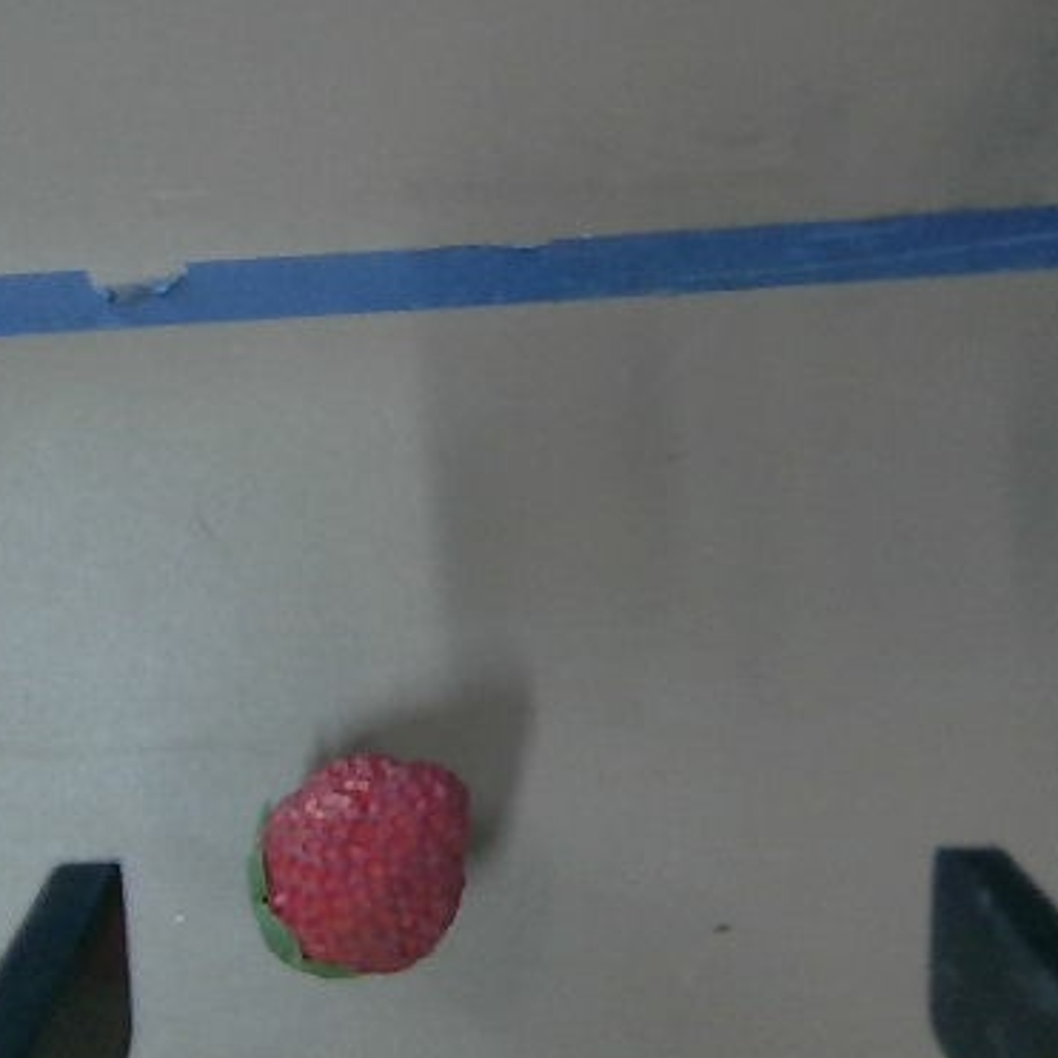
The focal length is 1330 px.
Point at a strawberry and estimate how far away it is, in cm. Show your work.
Pixel: (363, 854)
Edge pixels: (360, 754), (360, 973)
Apparent span = 973 - 754 = 219 px
Real span ≈ 3.1 cm
Depth = focal length * real span / apparent span = 1330 * 3.1 / 219 = 18.8 cm
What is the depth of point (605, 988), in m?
0.220
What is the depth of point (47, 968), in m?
0.121
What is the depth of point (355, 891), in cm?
19.0
